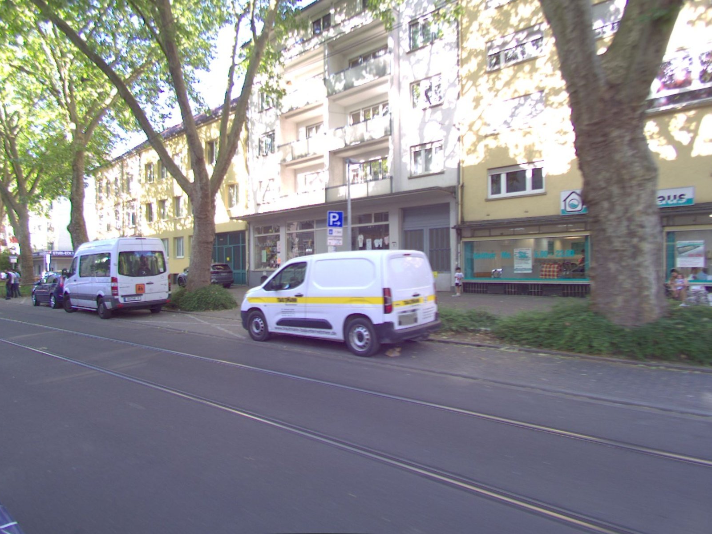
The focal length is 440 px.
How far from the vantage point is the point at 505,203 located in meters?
19.4

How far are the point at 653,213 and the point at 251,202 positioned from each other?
1043 inches

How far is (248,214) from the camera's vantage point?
30.6m

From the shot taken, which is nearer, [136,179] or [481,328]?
[481,328]

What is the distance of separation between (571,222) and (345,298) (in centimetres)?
1344

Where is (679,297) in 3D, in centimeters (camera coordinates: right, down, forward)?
(508, 47, 738)

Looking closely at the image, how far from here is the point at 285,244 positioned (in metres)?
28.0

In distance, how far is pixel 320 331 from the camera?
8.14 metres

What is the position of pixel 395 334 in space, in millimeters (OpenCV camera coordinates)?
(625, 1070, 7265)

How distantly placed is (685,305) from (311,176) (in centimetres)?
2311

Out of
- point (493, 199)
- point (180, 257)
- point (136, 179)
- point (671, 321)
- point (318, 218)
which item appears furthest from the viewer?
point (136, 179)

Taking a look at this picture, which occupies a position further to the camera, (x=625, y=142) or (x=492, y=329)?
(x=492, y=329)

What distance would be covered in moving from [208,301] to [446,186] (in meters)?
12.1

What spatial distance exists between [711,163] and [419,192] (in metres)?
9.93

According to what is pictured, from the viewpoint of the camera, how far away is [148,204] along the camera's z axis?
40133mm

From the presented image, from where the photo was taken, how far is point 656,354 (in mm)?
6768

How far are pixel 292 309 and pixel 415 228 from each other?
14605 mm

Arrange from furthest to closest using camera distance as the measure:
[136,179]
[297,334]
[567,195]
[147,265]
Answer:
[136,179]
[567,195]
[147,265]
[297,334]

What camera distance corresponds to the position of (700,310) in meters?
7.00

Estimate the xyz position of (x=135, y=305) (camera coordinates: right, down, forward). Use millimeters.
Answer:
(-7054, 1180, 13736)

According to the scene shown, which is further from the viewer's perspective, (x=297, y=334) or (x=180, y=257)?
(x=180, y=257)

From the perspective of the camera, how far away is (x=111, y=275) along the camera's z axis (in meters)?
13.4

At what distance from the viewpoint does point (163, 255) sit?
47.6 ft
